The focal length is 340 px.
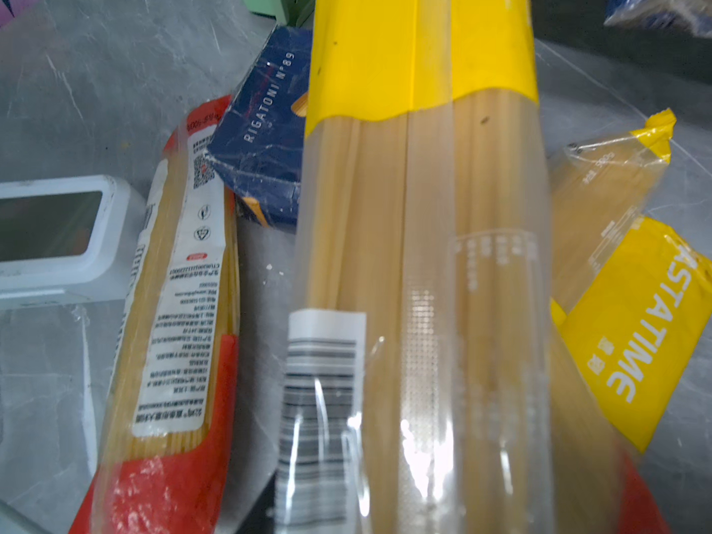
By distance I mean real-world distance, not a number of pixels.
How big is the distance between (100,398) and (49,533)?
0.07 m

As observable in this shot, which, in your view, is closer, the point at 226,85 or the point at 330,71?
the point at 330,71

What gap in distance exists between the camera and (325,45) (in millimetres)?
105

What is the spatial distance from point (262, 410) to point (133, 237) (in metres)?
0.15

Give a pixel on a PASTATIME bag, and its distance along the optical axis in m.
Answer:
(635, 324), 0.195 m

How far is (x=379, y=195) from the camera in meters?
0.08

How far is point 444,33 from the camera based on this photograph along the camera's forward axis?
89 millimetres

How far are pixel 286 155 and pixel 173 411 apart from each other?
0.511 feet

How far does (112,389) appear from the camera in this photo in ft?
0.65

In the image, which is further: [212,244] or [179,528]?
[212,244]

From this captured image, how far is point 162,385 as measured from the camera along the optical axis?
7.74 inches

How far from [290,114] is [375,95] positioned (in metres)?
0.18

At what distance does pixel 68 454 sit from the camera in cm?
23.4

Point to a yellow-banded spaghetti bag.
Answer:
[421,220]

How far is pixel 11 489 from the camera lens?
22.9 centimetres

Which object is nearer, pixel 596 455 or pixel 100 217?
pixel 596 455

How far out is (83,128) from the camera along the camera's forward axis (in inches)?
13.62

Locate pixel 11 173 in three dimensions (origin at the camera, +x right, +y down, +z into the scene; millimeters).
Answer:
(-306, -79, 330)

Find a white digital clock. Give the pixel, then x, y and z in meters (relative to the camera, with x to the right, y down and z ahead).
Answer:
(14, 241), at (-0.220, -0.017, 0.242)

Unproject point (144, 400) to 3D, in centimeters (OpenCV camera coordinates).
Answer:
(-11.0, 6.5, 19.4)
